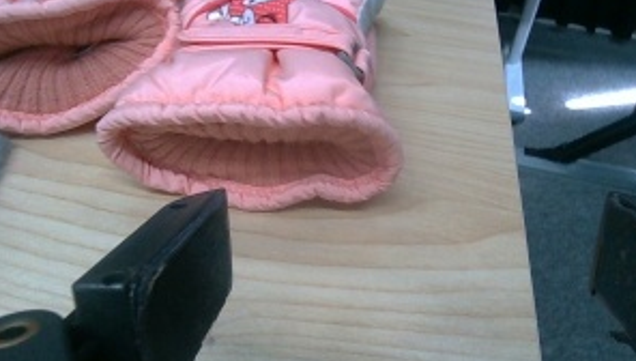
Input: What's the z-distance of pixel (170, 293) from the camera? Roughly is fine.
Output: Roughly 72 millimetres.
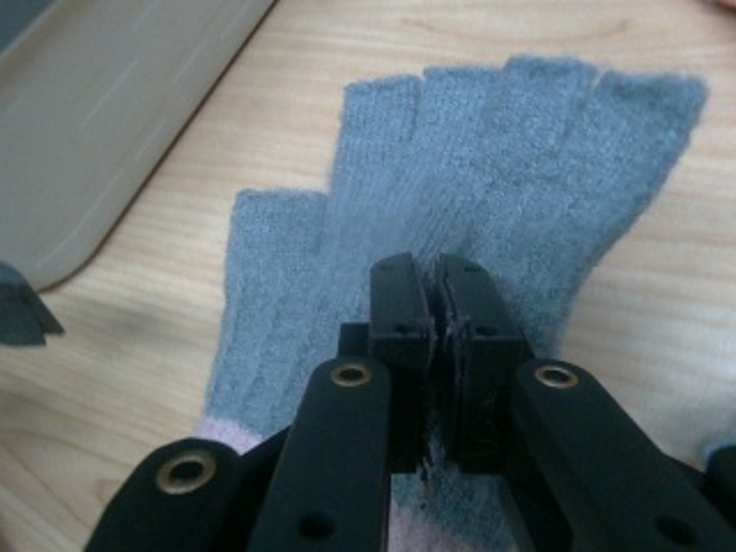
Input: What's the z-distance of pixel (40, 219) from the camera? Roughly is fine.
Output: Roughly 179 millimetres.
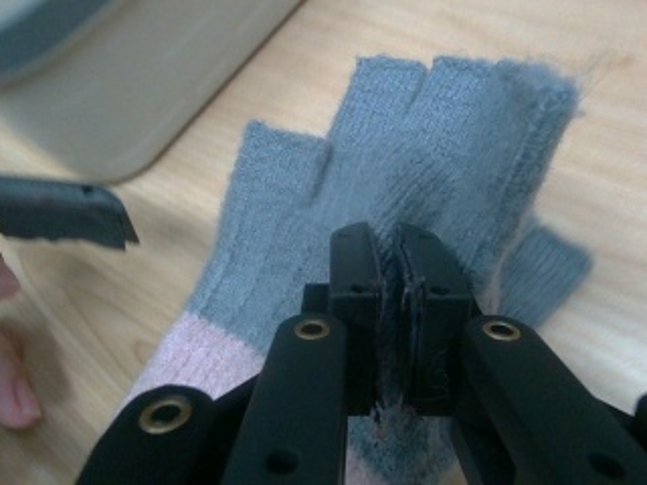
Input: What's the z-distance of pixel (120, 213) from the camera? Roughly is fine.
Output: Roughly 131 millimetres.
